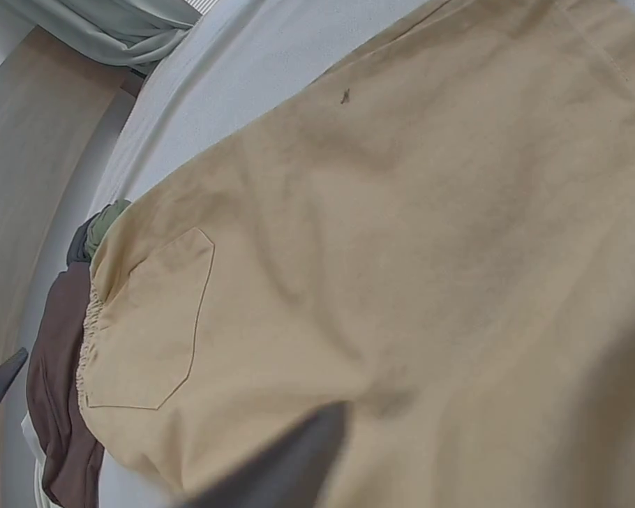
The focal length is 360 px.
[request] Please report the distance between the lens and the point at (549, 125). (in mm) No need to be exact. Write numbers in words.
[reply] One hundred eight millimetres.
[request] I'd like the distance from the camera to the point at (553, 85). (in mm) No need to be exact. Write numbers in words.
[reply] One hundred ten millimetres.
[request] Which of these is closer to the viewer: the point at (571, 162) or the point at (151, 5)?
[reply] The point at (571, 162).
[request] I need to know which of the point at (278, 264) and the point at (538, 265) is farther from the camera.
[reply] The point at (278, 264).
[request] What distance is there between the point at (538, 265) and the point at (571, 162) (mm)? No need to be exact. Write numbers in words.
[reply] Thirty-eight millimetres.
